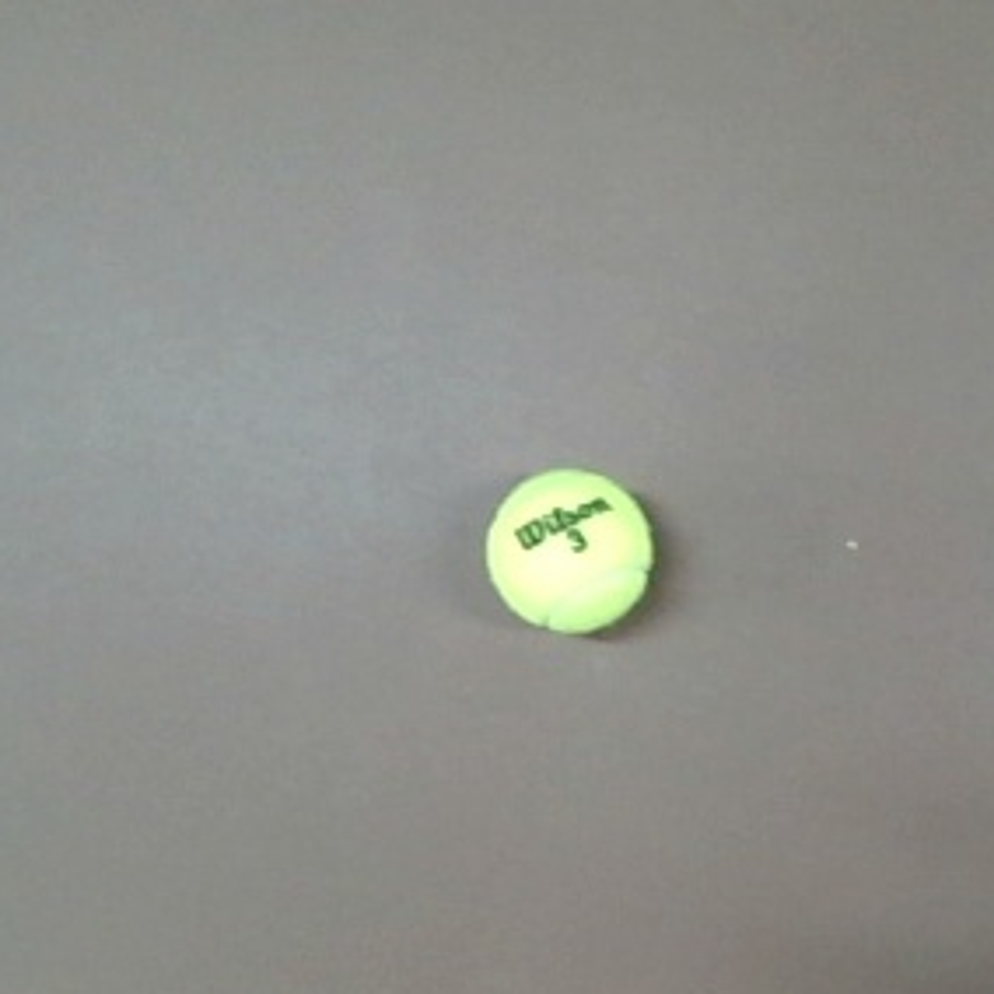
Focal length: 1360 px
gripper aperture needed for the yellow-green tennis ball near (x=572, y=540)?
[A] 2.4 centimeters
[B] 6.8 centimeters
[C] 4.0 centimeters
B
